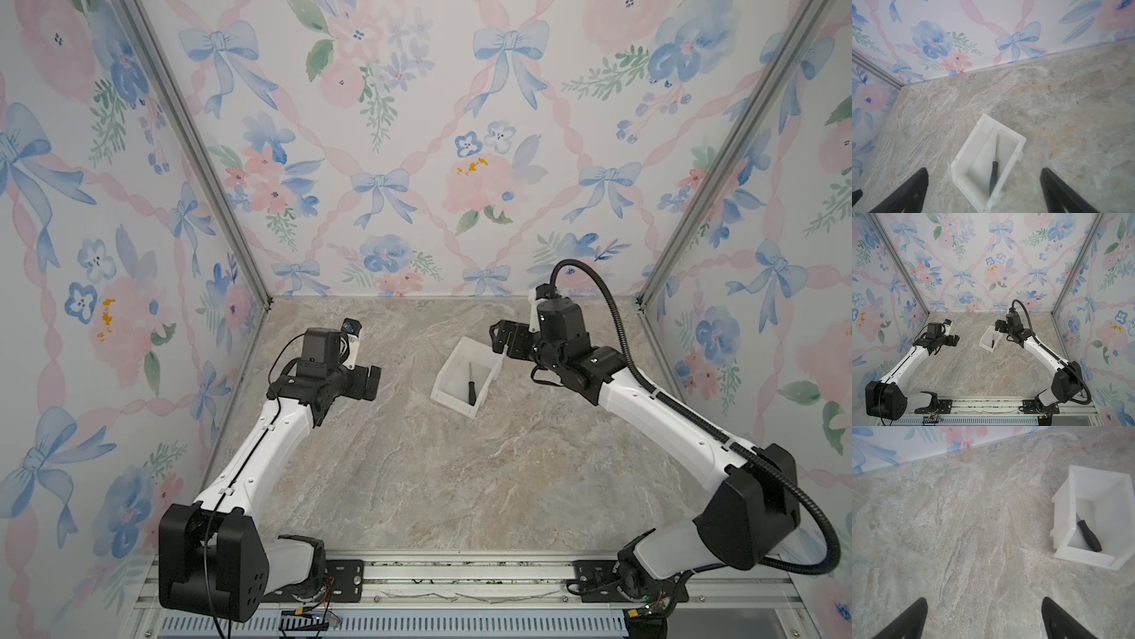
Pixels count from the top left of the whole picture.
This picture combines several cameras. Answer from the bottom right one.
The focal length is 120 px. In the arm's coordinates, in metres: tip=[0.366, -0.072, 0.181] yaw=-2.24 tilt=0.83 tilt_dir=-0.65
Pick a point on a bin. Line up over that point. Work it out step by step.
Bin: pixel (1063, 514)
Where the gripper would land: (987, 588)
Gap right in the image ≈ 0.152 m
Gap up in the image ≈ 0.127 m
Image right, in the arm's axes = (cos(yaw), sin(yaw)) = (cos(-2.24), sin(-2.24)) = (-0.620, -0.784)
Image up, in the arm's axes = (-sin(yaw), cos(yaw)) = (0.784, -0.620)
Move = gap right · image right + gap up · image up = 0.152 · (-0.620, -0.784) + 0.127 · (0.784, -0.620) = (0.005, -0.198) m
New position = tip + move = (0.366, -0.072) + (0.005, -0.198) = (0.371, -0.270) m
Distance to move = √(0.005² + (-0.198)²) = 0.198 m
Lined up before the move (within 0.02 m)? 0.198 ≥ 0.02, so no
